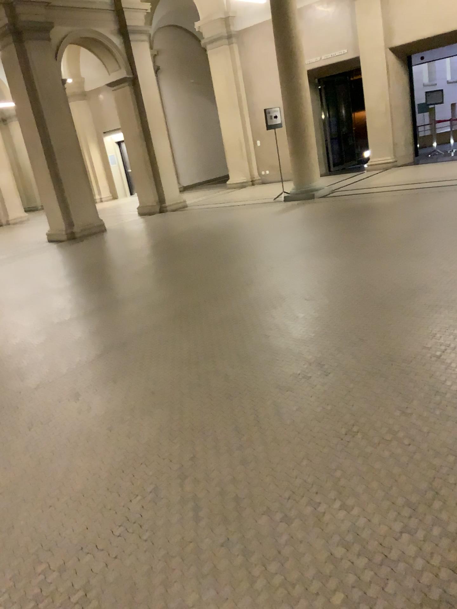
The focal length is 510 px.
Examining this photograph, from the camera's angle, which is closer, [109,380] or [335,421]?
[335,421]

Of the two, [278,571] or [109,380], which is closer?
[278,571]

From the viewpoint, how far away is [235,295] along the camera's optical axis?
4629 mm

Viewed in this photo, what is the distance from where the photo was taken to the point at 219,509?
1.98m

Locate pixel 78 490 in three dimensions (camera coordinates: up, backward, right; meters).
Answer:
(-0.86, -2.26, -0.66)

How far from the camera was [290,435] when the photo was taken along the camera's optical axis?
7.77ft

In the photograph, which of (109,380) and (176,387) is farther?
(109,380)

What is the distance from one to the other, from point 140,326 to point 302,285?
1471mm

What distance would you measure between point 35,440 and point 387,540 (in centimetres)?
191

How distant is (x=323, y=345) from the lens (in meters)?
3.27

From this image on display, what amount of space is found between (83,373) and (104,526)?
1669mm

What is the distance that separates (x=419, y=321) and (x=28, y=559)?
2.59 metres

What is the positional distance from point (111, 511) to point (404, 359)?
175cm

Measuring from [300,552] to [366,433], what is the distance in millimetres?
724

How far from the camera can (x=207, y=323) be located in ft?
13.3

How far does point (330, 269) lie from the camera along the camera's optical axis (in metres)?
4.89

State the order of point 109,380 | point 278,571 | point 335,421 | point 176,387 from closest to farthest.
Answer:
point 278,571 < point 335,421 < point 176,387 < point 109,380

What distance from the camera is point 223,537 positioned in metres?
1.83

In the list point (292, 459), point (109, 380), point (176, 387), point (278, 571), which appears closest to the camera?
point (278, 571)

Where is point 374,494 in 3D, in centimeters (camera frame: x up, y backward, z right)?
(-74, -190, 55)

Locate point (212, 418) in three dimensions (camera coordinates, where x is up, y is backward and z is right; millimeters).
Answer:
(-628, -2641, -81)

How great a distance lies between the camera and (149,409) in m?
2.86

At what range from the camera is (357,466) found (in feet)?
6.80
